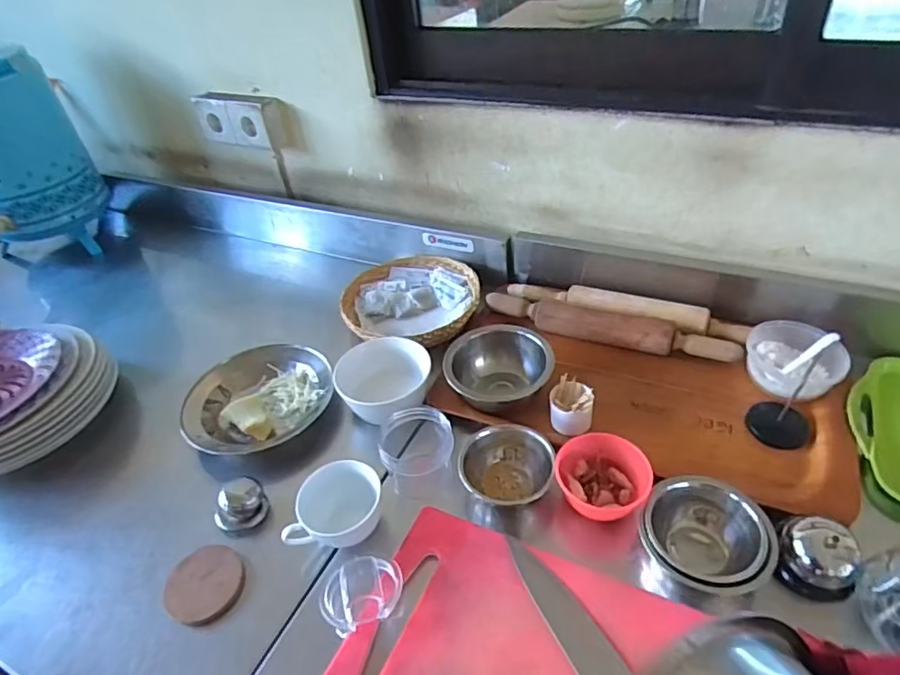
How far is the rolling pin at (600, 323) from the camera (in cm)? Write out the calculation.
Edge pixels: (490, 307), (744, 354)
Actual size ~ 37.5 cm
Size in pixels = sqrt((744 - 490)**2 + (354 - 307)**2) = 258 px
Focal length ~ 560 px
Distance from the camera = focal length * actual size / size in pixels = 560 * 37.5 / 258 = 81.4 cm
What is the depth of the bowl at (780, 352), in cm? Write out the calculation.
Edge pixels: (746, 360), (851, 360)
Actual size ~ 13.9 cm
Size in pixels = 851 - 746 = 105 px
Distance from the camera = focal length * actual size / size in pixels = 560 * 13.9 / 105 = 74.1 cm
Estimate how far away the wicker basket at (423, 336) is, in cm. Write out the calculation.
Edge pixels: (342, 292), (477, 309)
Actual size ~ 23.8 cm
Size in pixels = sqrt((477 - 342)**2 + (309 - 292)**2) = 136 px
Distance from the camera = focal length * actual size / size in pixels = 560 * 23.8 / 136 = 98.0 cm
